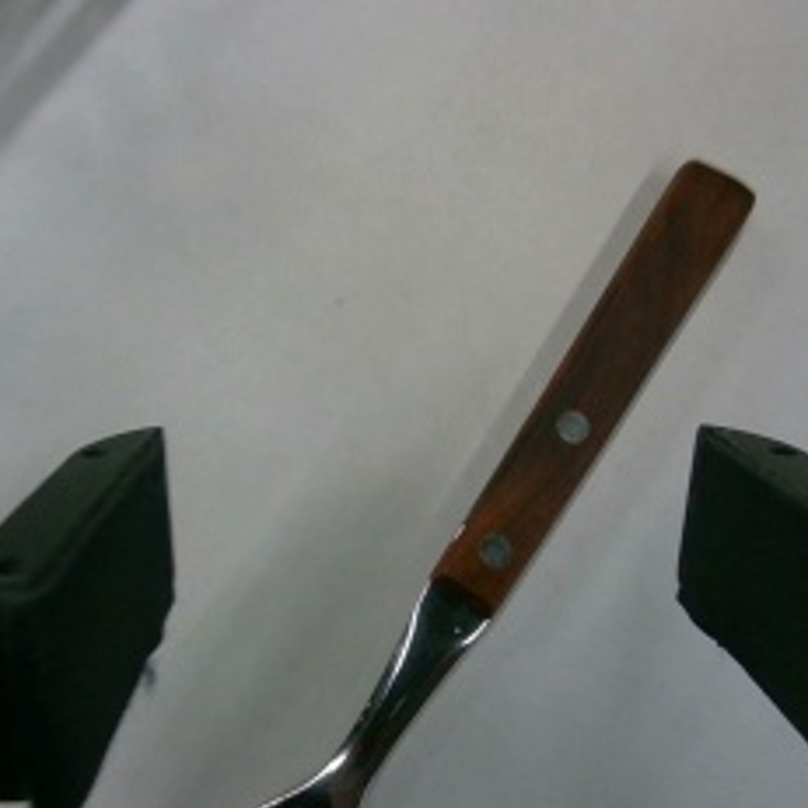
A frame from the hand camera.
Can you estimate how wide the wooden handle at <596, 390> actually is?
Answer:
roughly 1.4 cm
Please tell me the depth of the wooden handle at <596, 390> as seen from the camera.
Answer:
roughly 14.1 cm
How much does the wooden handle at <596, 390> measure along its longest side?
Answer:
roughly 9.7 cm
